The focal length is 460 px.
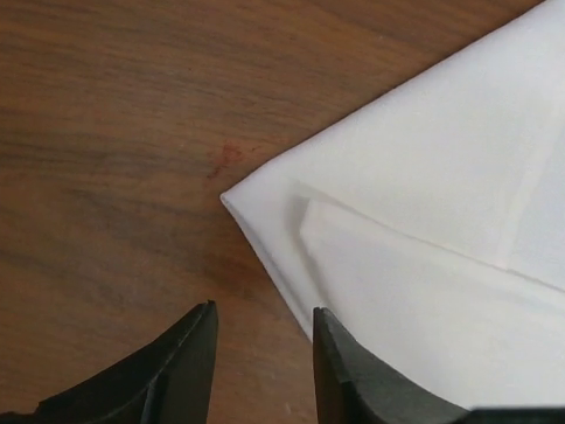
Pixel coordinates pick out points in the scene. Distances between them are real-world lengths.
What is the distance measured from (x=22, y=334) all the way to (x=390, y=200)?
18.4cm

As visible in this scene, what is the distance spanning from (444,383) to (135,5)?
0.233 metres

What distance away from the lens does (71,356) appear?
0.212 metres

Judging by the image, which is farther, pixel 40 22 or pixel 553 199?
pixel 553 199

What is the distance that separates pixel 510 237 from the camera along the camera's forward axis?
22.7 centimetres

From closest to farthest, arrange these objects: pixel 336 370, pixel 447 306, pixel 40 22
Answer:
1. pixel 336 370
2. pixel 40 22
3. pixel 447 306

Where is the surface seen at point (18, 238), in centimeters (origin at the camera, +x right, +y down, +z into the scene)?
(-12.0, 1.2, 20.6)

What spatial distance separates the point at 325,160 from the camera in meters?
0.213

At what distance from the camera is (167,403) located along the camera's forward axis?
0.276ft

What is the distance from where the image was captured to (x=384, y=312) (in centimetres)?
22.2

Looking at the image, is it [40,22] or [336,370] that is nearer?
[336,370]

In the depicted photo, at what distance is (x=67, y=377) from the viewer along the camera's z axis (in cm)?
21.2

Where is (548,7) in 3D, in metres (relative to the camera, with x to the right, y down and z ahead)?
(0.127, -0.097, 0.220)

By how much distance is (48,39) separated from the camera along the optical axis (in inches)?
7.92

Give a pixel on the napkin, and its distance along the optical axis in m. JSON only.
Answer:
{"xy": [468, 227], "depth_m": 0.224}

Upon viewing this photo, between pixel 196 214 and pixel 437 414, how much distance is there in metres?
0.162

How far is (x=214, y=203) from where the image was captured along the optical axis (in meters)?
0.213

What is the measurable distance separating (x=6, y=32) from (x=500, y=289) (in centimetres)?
25.8
